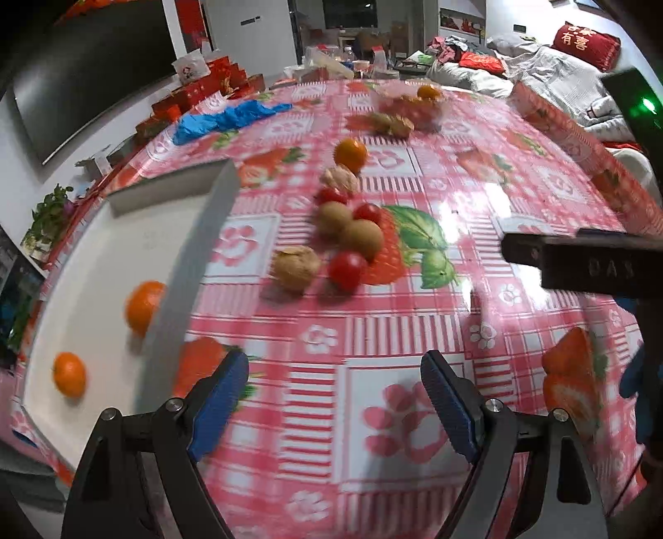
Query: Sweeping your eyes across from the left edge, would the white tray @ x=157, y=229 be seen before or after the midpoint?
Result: Before.
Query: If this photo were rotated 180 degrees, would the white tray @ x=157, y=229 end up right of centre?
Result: Yes.
